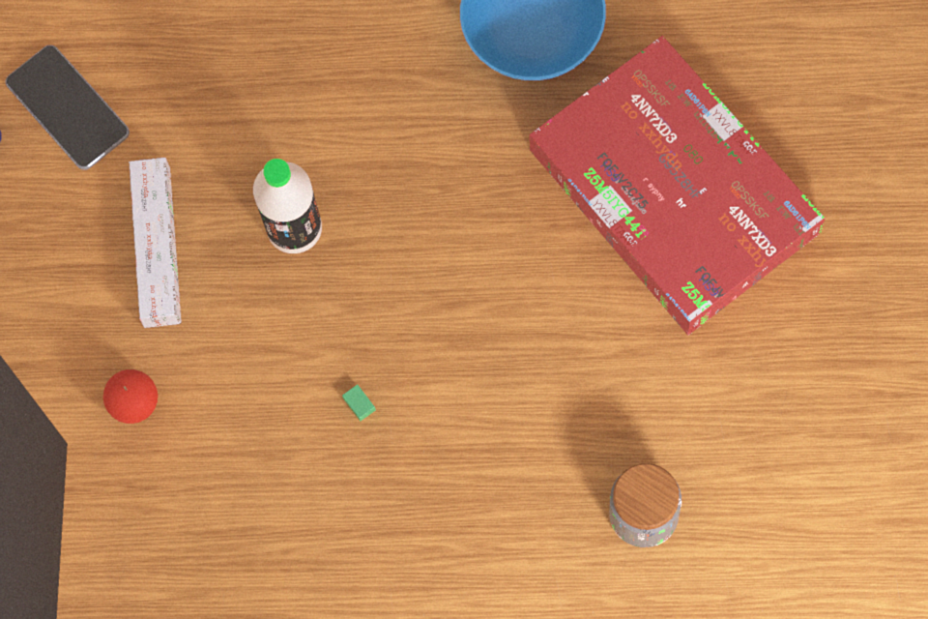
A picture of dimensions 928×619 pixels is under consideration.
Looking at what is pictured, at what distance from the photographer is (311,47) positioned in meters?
3.067

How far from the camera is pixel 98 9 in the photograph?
10.155 ft

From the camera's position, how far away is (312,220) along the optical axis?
2.926 meters

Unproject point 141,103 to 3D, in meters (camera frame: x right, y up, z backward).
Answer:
(-0.393, 0.252, -3.055)

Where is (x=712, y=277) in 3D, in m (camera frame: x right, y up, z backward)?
(0.288, 0.037, -2.899)

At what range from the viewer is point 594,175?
2.944m

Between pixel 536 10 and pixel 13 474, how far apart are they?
942mm

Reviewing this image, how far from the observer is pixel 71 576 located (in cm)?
287.8

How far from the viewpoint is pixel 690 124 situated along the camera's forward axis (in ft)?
9.705

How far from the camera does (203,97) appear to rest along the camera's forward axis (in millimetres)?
3053

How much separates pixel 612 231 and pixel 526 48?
27.8cm

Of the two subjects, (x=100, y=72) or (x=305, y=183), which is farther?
(x=100, y=72)

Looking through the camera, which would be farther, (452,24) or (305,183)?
(452,24)

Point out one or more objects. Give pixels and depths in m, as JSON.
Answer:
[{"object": "box", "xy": [676, 184], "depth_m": 2.936}, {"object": "phone", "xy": [67, 107], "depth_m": 3.048}]

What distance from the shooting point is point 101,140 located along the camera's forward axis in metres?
3.033

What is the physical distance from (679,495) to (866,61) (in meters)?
0.617

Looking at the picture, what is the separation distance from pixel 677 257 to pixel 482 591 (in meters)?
0.447
